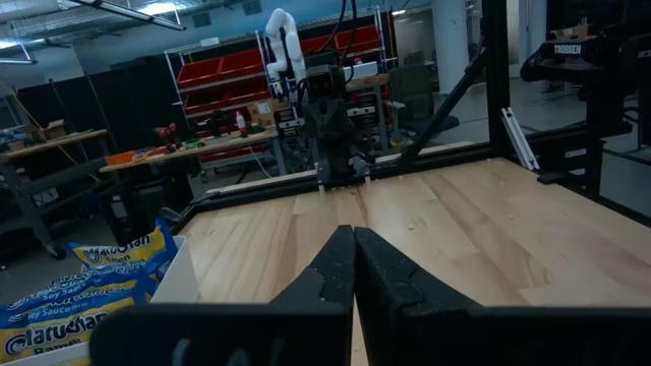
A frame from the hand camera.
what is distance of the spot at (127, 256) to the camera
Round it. Roughly 40 centimeters.
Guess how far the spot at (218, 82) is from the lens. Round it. The depth is 357 centimeters.
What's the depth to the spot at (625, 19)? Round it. Approximately 66 centimeters.
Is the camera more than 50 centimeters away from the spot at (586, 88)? yes
